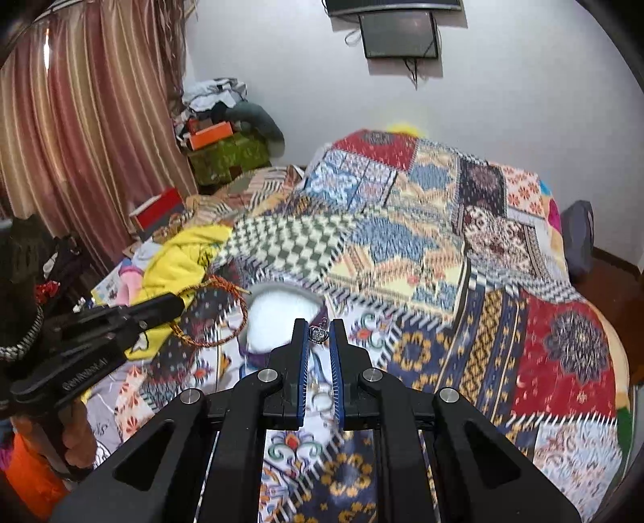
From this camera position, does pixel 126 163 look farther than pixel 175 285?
Yes

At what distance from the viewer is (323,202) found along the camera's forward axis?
57.7cm

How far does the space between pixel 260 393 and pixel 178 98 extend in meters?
2.304

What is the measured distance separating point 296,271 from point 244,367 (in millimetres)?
149

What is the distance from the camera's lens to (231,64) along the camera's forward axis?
4.362 feet

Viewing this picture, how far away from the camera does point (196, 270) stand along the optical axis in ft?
1.663

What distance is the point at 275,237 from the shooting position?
0.373 metres

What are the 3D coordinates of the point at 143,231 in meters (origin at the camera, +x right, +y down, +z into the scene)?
(-0.829, -0.171, 1.005)

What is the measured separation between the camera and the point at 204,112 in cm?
129.1

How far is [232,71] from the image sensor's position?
1.368m

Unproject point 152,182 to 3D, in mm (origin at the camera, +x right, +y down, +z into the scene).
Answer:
(-1189, -619, 1488)

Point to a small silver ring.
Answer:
(317,334)

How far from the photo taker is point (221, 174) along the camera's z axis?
59.57 inches

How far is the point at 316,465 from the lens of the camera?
162 mm

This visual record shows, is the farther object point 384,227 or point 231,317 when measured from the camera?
point 384,227

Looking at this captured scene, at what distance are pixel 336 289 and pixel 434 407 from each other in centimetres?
24.2

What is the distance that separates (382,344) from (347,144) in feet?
2.044
